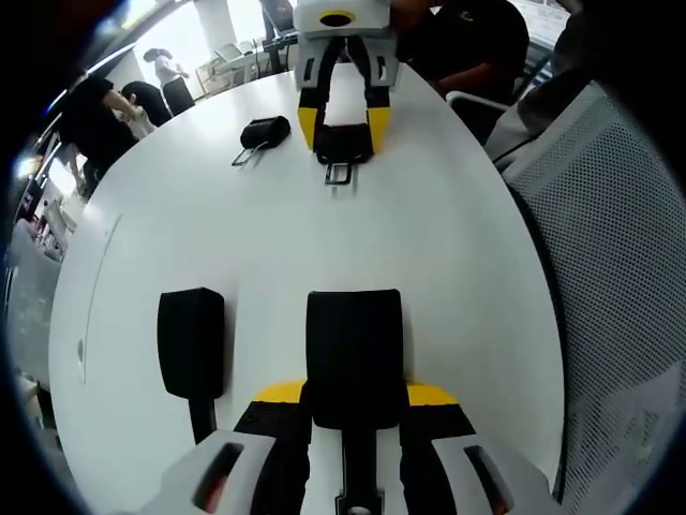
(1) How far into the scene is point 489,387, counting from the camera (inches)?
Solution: about 4.6 inches
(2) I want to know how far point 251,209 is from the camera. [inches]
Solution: about 7.2 inches
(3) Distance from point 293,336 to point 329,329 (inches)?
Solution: about 1.8 inches
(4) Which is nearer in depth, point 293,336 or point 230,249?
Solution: point 293,336
